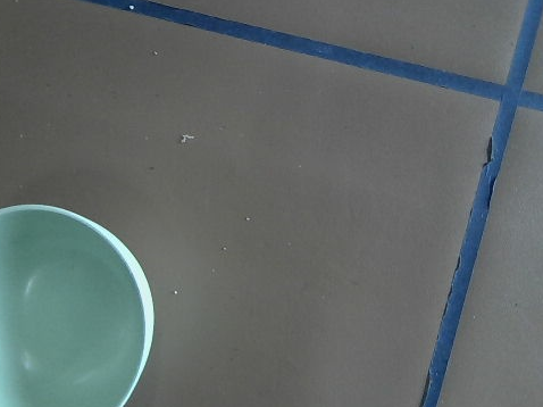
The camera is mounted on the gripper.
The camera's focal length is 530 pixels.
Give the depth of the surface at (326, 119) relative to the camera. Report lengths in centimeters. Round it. 33 cm
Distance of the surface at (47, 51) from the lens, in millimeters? 357 mm
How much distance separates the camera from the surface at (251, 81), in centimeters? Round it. 34 cm
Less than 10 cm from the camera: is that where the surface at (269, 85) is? no
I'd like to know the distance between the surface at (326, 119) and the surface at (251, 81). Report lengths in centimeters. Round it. 5 cm
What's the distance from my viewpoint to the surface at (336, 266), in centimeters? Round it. 33 cm
